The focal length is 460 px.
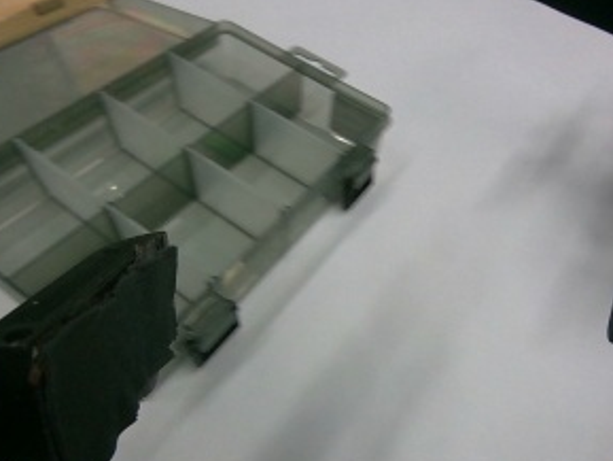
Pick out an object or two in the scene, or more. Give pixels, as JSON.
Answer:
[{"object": "box", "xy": [145, 162]}]

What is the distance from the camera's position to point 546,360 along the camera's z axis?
22.5 cm

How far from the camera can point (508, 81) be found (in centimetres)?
35.5

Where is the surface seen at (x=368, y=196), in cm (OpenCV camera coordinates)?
(3.8, -2.1, 28.0)

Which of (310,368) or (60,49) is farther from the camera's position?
(60,49)

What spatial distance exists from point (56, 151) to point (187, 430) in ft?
0.544

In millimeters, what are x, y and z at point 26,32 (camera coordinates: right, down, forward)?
(-194, -138, 342)

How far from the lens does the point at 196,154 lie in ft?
0.769

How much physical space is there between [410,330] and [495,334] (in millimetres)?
46

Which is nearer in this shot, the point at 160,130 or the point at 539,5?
the point at 160,130

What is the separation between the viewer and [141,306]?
0.080 m

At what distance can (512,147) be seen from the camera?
31.2 centimetres

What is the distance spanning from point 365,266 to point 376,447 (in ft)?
0.302

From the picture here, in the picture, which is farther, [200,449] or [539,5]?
[539,5]

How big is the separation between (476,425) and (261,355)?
0.345ft

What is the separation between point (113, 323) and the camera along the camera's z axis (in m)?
0.072

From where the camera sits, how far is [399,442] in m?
0.200

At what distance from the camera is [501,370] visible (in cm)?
22.1
